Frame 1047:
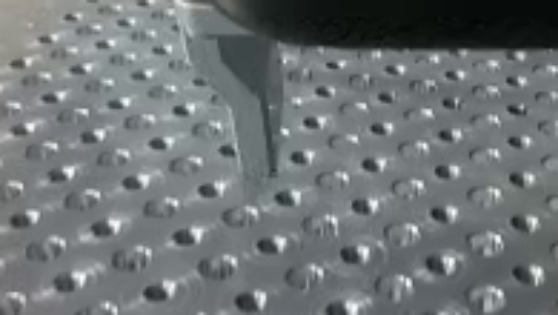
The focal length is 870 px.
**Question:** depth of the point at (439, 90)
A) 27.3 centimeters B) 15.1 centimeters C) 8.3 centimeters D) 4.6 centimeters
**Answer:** A)

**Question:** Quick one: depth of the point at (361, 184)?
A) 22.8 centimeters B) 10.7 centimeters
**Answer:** A)

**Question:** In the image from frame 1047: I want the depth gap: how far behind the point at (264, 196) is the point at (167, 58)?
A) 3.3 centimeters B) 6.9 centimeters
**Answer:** B)

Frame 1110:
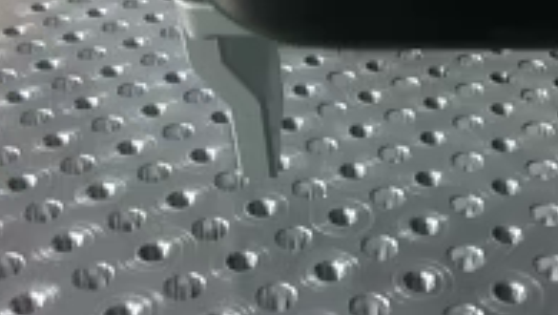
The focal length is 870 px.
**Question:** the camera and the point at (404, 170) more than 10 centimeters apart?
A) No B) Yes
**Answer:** B)

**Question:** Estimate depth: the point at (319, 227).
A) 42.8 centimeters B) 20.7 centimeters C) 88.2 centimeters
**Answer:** B)

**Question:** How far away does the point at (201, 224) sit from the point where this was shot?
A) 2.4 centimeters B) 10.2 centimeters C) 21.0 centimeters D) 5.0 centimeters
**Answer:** C)

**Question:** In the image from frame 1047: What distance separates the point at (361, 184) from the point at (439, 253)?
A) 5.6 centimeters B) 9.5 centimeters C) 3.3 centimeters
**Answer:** C)

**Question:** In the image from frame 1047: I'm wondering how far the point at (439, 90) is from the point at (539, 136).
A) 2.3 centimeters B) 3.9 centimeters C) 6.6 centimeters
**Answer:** B)

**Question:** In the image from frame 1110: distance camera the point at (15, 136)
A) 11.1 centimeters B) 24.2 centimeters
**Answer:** B)

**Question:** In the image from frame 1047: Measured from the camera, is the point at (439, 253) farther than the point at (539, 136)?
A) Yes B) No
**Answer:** B)

